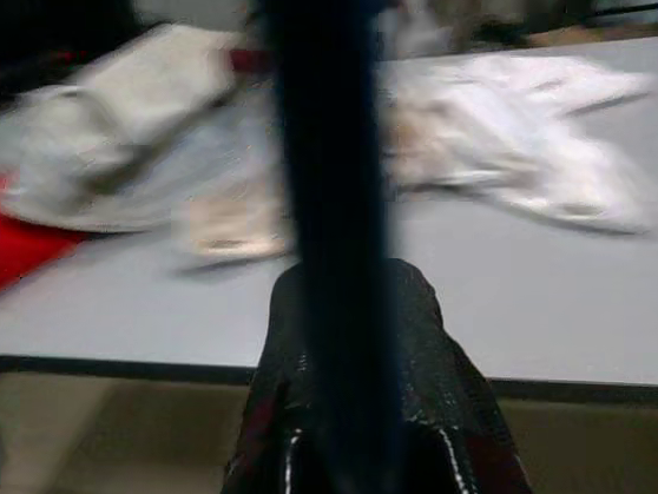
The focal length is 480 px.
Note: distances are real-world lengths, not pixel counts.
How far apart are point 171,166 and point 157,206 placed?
0.04 meters

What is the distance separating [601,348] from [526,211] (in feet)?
0.47

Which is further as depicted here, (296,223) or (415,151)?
(415,151)

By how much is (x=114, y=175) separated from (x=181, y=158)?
0.06 meters

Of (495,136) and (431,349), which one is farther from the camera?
(495,136)

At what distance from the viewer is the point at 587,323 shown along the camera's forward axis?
269 millimetres

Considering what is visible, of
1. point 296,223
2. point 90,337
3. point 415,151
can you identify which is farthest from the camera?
point 415,151

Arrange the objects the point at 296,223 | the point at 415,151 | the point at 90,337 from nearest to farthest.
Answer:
the point at 296,223 → the point at 90,337 → the point at 415,151

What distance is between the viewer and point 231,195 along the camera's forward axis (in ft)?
1.24

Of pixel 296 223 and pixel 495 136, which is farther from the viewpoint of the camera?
pixel 495 136

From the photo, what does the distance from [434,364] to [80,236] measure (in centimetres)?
39.1

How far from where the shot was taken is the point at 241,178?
0.38 meters

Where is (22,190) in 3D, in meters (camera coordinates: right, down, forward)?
(-0.243, -0.045, 0.376)

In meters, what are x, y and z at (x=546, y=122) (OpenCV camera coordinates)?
(0.214, -0.123, 0.472)

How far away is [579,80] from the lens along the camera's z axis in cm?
56.9

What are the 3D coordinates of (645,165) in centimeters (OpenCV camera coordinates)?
(27.4, -7.0, 41.6)

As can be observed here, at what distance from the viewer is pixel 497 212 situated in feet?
1.24

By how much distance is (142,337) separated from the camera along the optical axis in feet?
0.93

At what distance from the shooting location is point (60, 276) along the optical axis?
0.34 m

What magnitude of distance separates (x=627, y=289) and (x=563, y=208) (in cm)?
8.1

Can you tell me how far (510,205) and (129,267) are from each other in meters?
0.29

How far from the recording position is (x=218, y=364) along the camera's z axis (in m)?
0.26

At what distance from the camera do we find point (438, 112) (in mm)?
420
